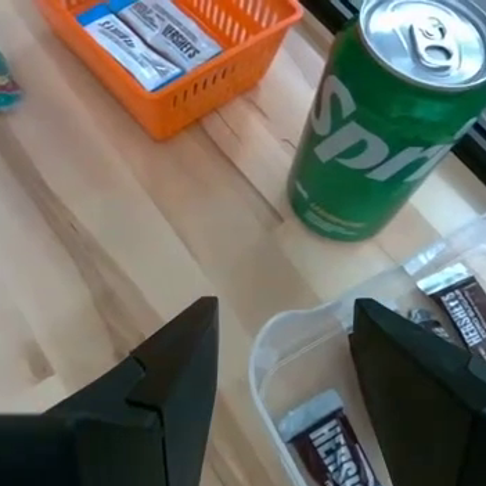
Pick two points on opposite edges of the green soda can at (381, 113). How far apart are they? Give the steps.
Physical size ≈ 5.8 cm
Opposite edges: (318, 92), (457, 139)
Apparent size = √((457 - 318)² + (139 - 92)²) = 147 px
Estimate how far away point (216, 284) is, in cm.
24.3
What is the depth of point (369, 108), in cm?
16.6
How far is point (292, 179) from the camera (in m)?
0.25
